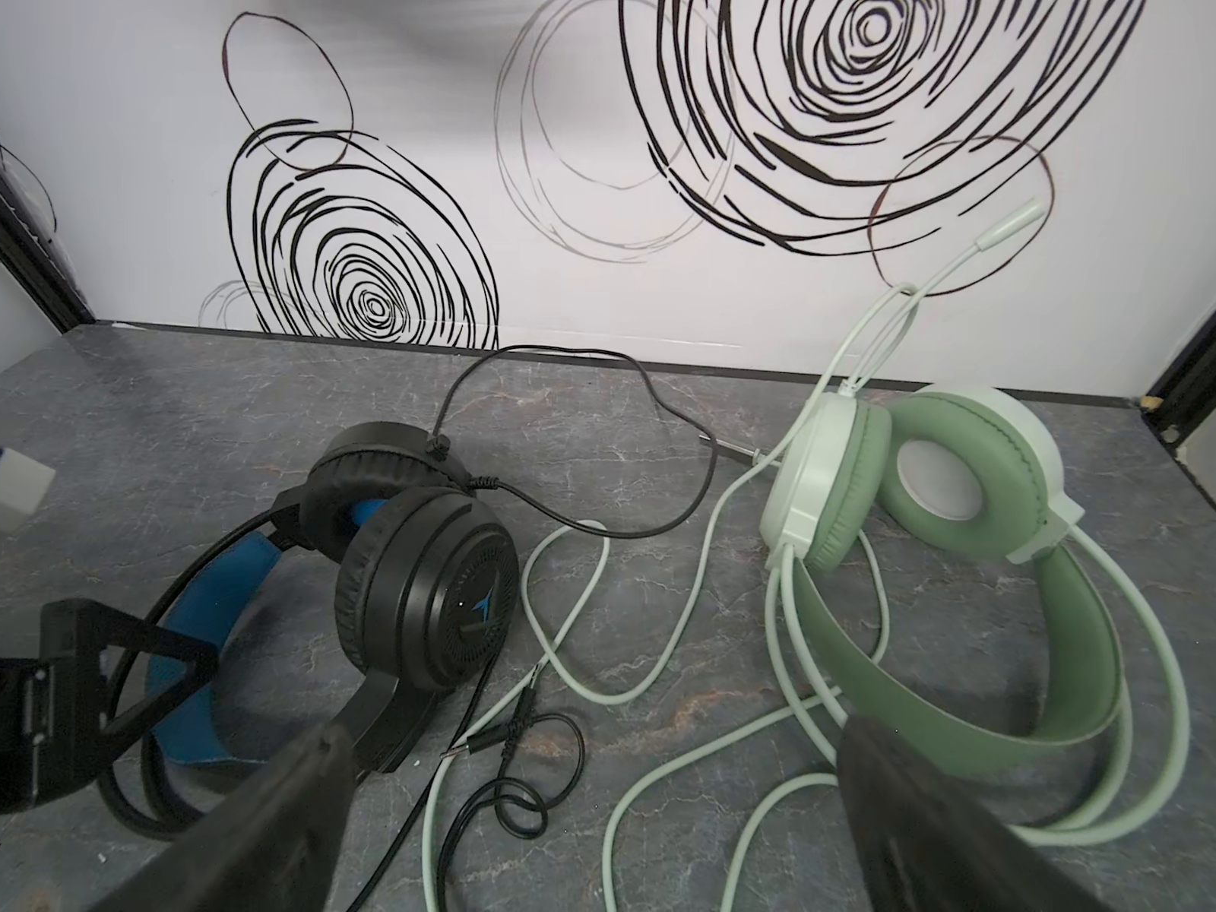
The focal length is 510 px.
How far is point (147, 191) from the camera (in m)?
0.555
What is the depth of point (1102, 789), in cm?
23.5
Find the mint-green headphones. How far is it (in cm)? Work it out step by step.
Location: (951, 457)
Edge pixels: (802, 627), (1079, 518)
Size in pixels = √((1079 − 802)² + (627 − 518)²) = 298 px
Physical size ≈ 15.9 cm
Distance from the camera = focal length × physical size ÷ size in pixels = 510 × 15.9 ÷ 298 = 27.2 cm
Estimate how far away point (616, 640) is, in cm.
30.6
